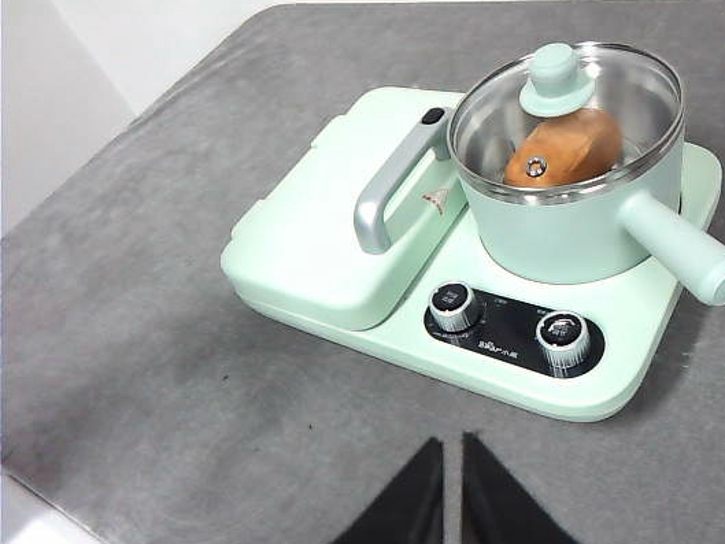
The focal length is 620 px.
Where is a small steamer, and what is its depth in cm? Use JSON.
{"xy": [574, 215], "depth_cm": 38.4}
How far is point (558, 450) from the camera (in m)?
0.424
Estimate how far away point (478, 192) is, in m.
0.407
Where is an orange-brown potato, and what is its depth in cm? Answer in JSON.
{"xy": [566, 150], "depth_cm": 40.2}
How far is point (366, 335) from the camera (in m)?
0.463
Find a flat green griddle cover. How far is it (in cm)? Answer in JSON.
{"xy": [343, 215], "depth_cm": 50.1}
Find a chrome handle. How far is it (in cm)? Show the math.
Location: (391, 188)
Edge pixels: (359, 243), (448, 108)
Size in the image = √((448 - 359)² + (243 - 108)²) = 162 px
True size ≈ 12.9 cm
Depth = focal length × true size / size in the image = 620 × 12.9 / 162 = 49.4 cm
